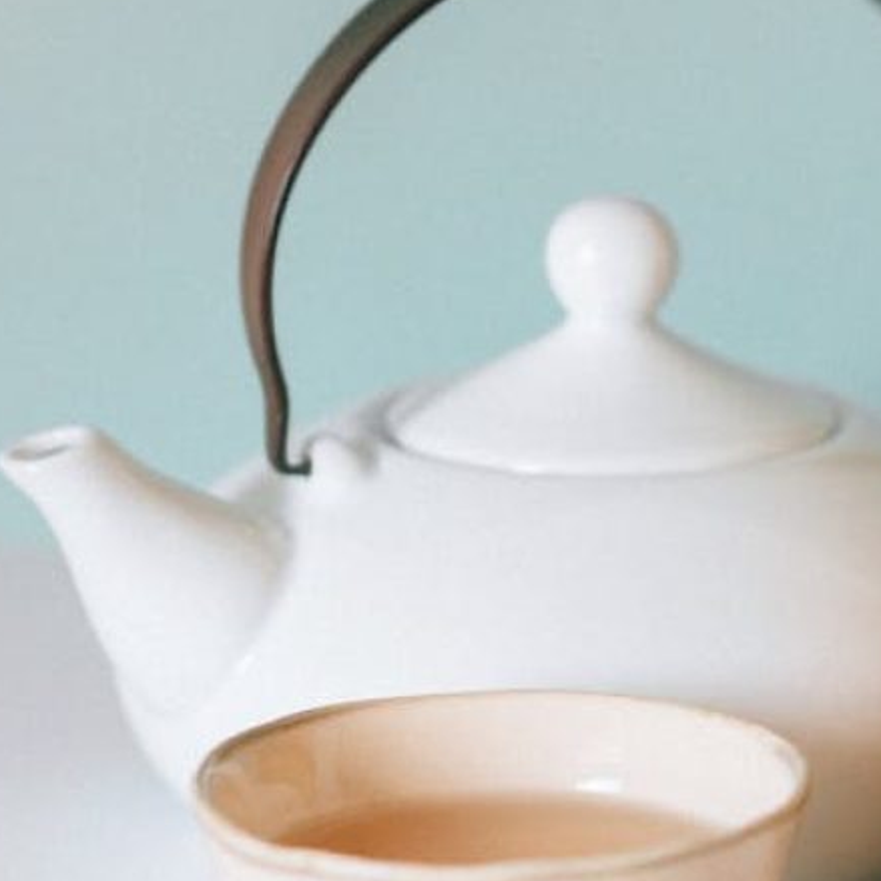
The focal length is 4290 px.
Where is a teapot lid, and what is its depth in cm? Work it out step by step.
Pixel: (609, 376)
Edge pixels: (386, 412), (825, 396)
Size in pixels = √((825 − 386)² + (412 − 396)²) = 439 px
True size ≈ 7.1 cm
Distance = focal length × true size / size in pixels = 4290 × 7.1 / 439 = 69.4 cm
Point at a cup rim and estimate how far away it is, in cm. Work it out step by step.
Pixel: (490, 865)
Edge pixels: (199, 815), (803, 791)
Size in pixels = √((803 − 199)² + (815 − 791)²) = 604 px
True size ≈ 7.9 cm
Distance = focal length × true size / size in pixels = 4290 × 7.9 / 604 = 56.1 cm
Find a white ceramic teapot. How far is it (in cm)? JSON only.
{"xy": [586, 510], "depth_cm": 66.1}
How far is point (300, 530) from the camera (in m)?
0.668
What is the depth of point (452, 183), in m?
0.858
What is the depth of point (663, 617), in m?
0.650
